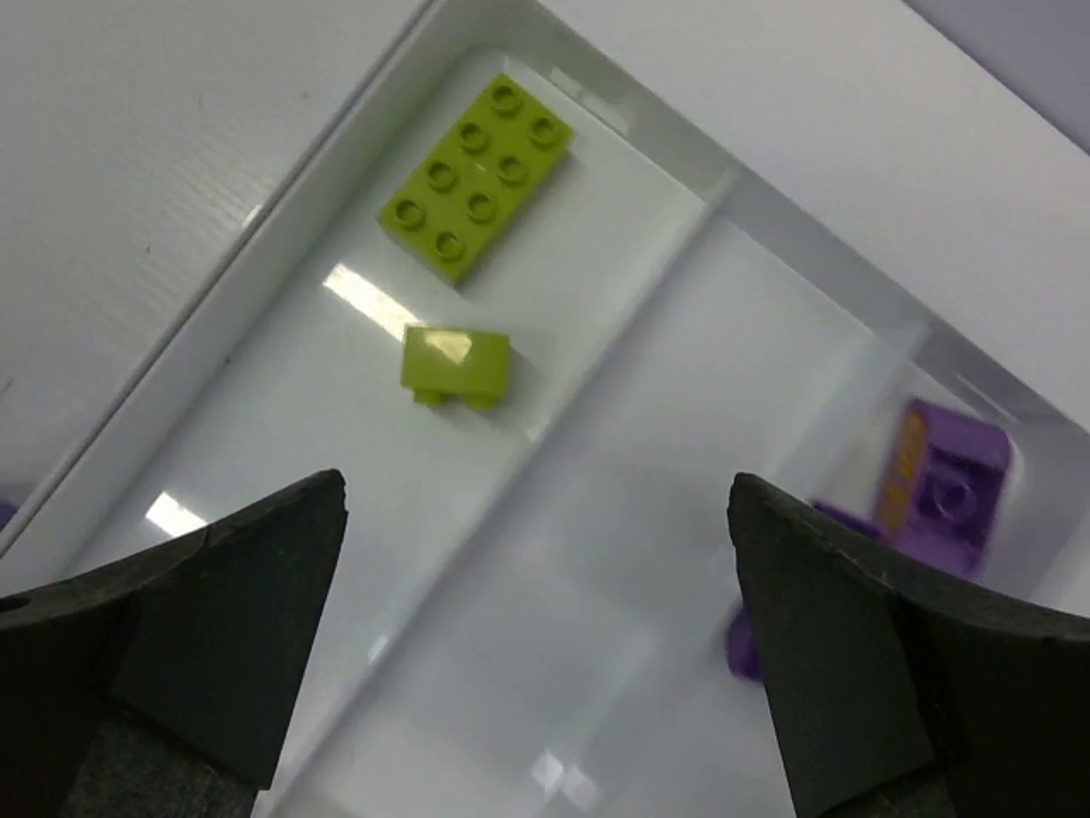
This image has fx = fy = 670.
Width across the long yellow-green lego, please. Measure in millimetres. 34
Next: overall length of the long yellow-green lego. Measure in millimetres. 64
